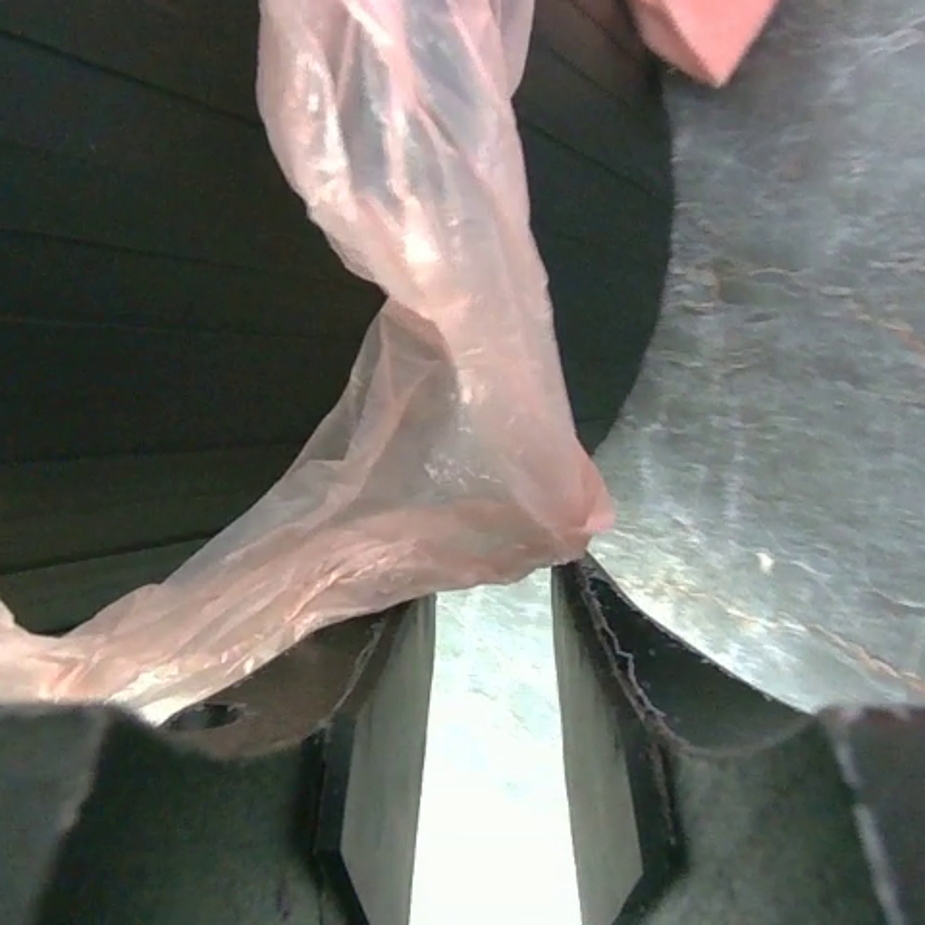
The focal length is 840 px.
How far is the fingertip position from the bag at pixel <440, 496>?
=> 0.037 metres.
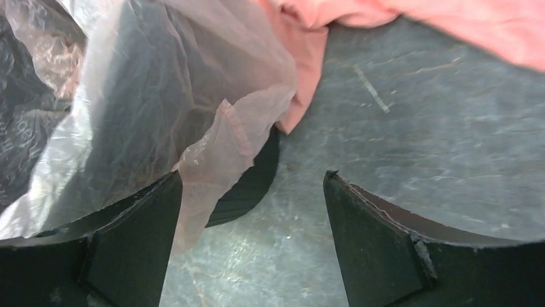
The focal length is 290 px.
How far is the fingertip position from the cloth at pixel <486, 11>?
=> 0.317 metres.
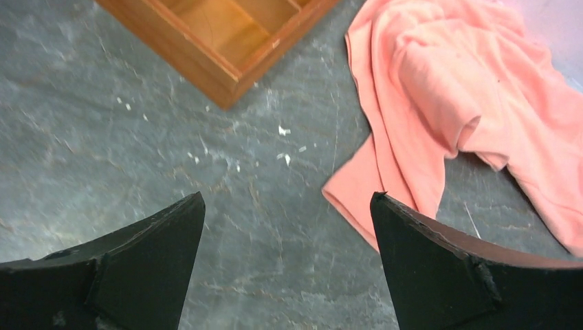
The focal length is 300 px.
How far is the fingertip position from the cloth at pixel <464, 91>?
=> 0.198 metres.
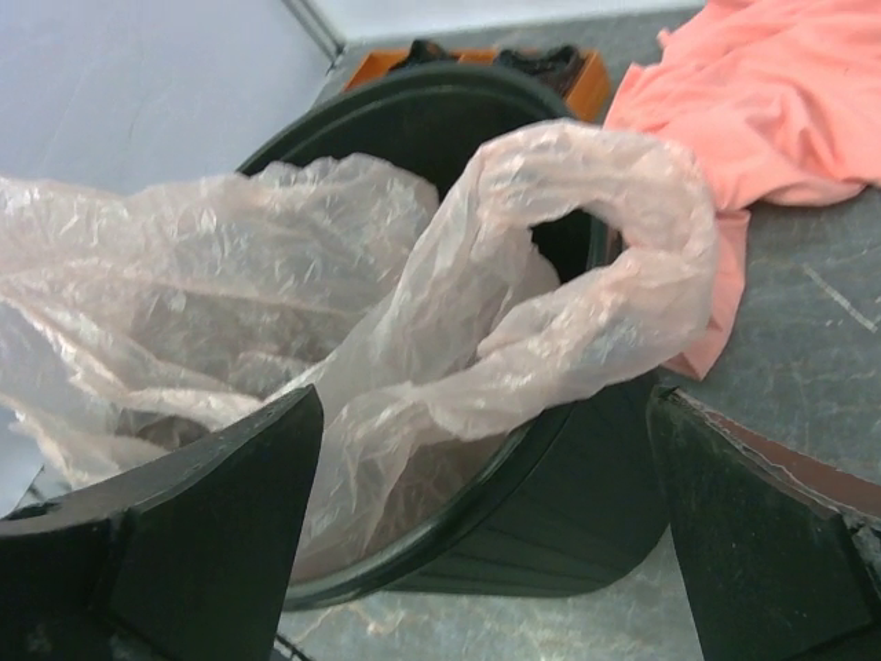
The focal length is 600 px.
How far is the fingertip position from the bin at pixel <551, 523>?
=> 0.130 metres.
